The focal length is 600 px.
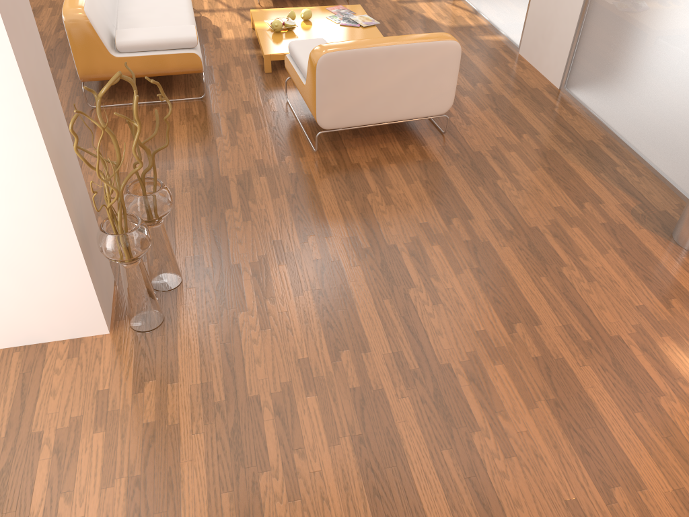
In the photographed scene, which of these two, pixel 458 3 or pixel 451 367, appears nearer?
pixel 451 367

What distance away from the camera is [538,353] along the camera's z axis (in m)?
2.56

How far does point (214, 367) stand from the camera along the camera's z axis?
8.06ft

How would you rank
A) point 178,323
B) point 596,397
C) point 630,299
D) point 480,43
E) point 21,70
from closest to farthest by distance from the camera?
point 21,70 → point 596,397 → point 178,323 → point 630,299 → point 480,43

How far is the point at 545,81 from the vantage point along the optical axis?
183 inches

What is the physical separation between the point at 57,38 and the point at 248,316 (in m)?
3.74

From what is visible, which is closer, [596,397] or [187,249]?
[596,397]

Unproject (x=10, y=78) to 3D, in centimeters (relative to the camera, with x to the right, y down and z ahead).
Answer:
(-102, -55, 182)

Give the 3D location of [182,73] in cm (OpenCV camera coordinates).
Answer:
(-113, -129, 414)

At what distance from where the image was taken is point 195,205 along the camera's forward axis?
3.30 metres

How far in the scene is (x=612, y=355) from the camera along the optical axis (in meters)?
2.56

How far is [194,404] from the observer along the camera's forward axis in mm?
2321

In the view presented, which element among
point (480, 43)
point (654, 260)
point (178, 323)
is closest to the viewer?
point (178, 323)

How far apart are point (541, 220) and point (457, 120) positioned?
1.17 meters

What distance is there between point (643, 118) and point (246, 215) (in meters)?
2.53

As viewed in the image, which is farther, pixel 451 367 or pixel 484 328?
pixel 484 328

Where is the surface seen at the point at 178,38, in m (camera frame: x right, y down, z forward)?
(-1.12, -1.48, 4.02)

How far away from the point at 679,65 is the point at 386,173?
1760 mm

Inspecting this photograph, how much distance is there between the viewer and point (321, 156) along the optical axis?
372 cm

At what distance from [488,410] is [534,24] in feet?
11.8

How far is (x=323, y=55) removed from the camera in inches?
131

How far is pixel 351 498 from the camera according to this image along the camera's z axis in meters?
2.05

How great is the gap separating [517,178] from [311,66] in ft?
4.54
